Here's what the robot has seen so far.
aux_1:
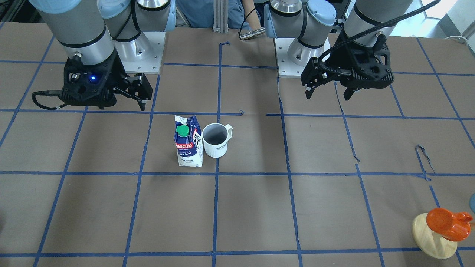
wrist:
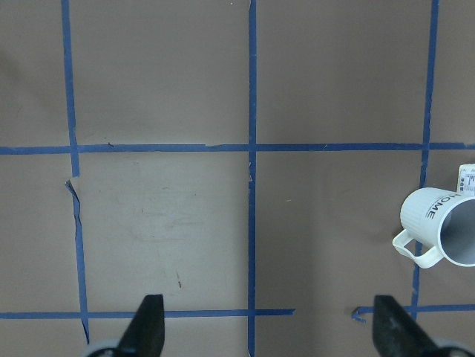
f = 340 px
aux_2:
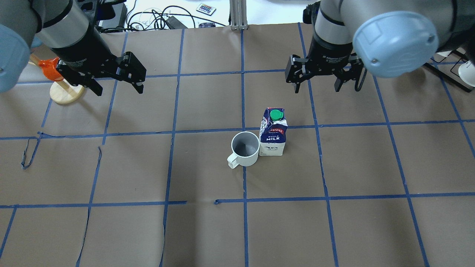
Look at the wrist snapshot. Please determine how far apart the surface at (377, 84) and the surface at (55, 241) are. distance from the surface at (377, 84) to the surface at (55, 241) is roughly 48.9 centimetres
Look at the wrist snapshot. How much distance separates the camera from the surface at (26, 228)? The camera is separated from the surface at (26, 228) by 47.2 centimetres.
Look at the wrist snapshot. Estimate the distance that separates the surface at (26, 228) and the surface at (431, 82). The distance from the surface at (26, 228) to the surface at (431, 82) is 58.6 centimetres.
